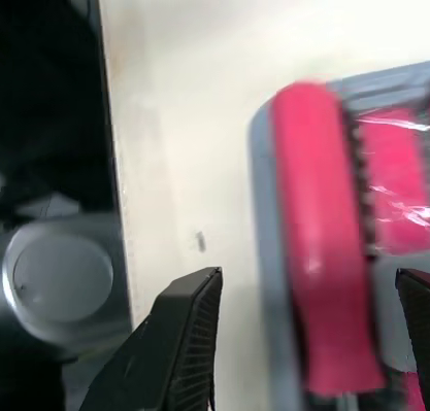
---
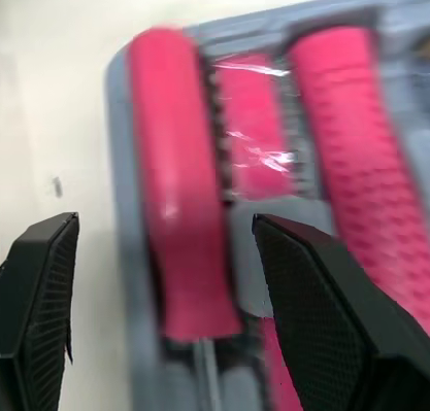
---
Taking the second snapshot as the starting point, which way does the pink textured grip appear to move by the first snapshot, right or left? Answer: Right.
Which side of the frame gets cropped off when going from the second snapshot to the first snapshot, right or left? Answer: Right.
